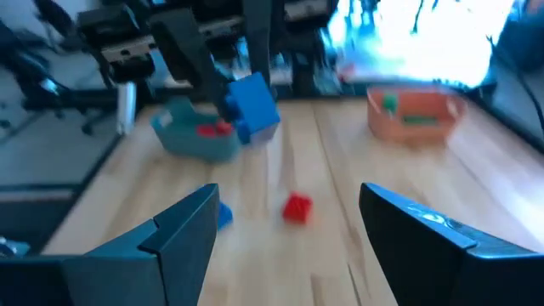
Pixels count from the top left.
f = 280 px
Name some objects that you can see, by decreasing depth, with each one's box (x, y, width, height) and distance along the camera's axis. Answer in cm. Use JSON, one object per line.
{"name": "red block", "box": [196, 124, 20, 14], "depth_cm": 50.6}
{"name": "teal bin", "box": [150, 98, 91, 64], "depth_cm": 50.5}
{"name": "orange bin", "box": [367, 88, 99, 55], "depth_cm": 50.5}
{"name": "green block", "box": [382, 94, 17, 20], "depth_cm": 50.4}
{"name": "red block", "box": [282, 192, 31, 32], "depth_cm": 34.7}

